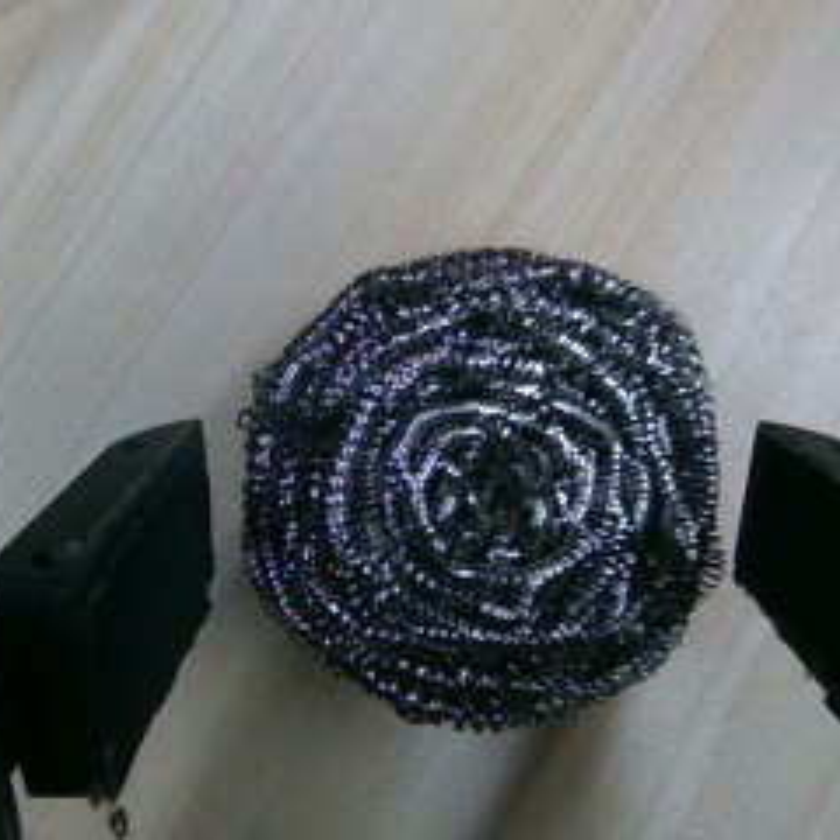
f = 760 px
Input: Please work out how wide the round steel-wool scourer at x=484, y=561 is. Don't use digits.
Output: Fifty-four millimetres.
